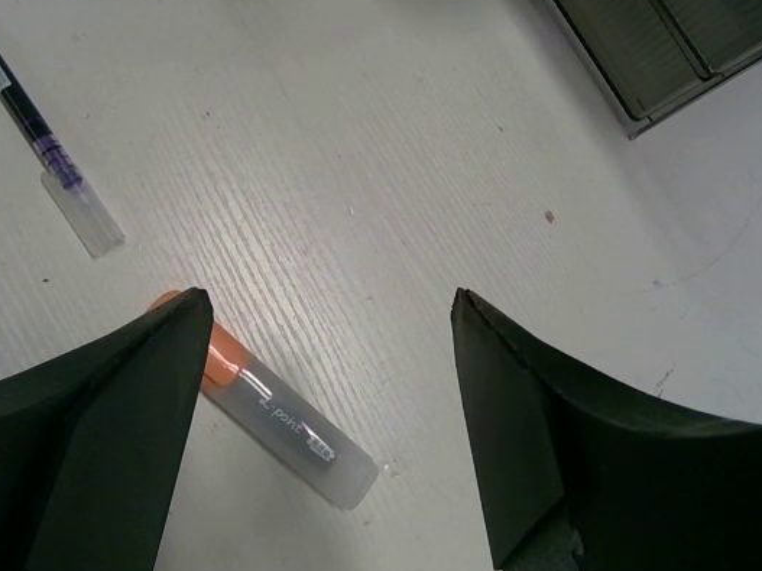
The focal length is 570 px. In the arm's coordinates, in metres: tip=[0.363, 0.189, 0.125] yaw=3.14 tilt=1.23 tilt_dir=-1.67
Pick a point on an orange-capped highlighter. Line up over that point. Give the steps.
Orange-capped highlighter: at (275, 424)
Where the gripper would land: (271, 355)
Gap right in the image ≈ 0.001 m
Gap up in the image ≈ -0.029 m
Image right, in the arm's axes = (cos(yaw), sin(yaw)) = (cos(3.14), sin(3.14)) = (-1.000, 0.002)
Image up, in the arm's axes = (-sin(yaw), cos(yaw)) = (-0.002, -1.000)
Move = gap right · image right + gap up · image up = 0.001 · (-1.000, 0.002) + (-0.029) · (-0.002, -1.000) = (-0.001, 0.029) m
New position = tip + move = (0.363, 0.189) + (-0.001, 0.029) = (0.362, 0.218) m
Distance to move = √((-0.001)² + 0.029²) = 0.029 m
Already lined up (within 0.02 m)? 0.029 ≥ 0.02, so no
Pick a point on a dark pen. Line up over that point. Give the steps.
Dark pen: at (22, 103)
Where the gripper would land: (271, 355)
Gap right in the image ≈ -0.116 m
Gap up in the image ≈ 0.103 m
Image right, in the arm's axes = (cos(yaw), sin(yaw)) = (cos(3.14), sin(3.14)) = (-1.000, 0.002)
Image up, in the arm's axes = (-sin(yaw), cos(yaw)) = (-0.002, -1.000)
Move = gap right · image right + gap up · image up = -0.116 · (-1.000, 0.002) + 0.103 · (-0.002, -1.000) = (0.116, -0.103) m
New position = tip + move = (0.363, 0.189) + (0.116, -0.103) = (0.479, 0.086) m
Distance to move = √(0.116² + (-0.103)²) = 0.155 m
Already lined up (within 0.02 m)? 0.155 ≥ 0.02, so no
